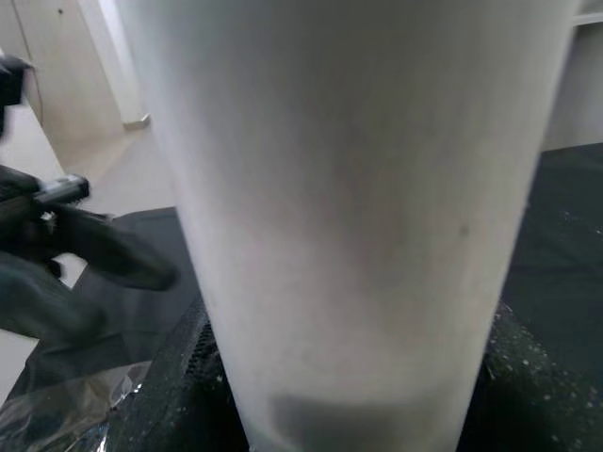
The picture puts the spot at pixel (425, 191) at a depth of 43 mm.
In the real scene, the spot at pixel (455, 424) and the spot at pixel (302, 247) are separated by 41 mm, point to point.
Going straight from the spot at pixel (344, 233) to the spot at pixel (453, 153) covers 15 mm.
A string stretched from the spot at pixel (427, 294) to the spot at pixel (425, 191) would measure 15 mm.
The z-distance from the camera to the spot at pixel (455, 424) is 61 mm.
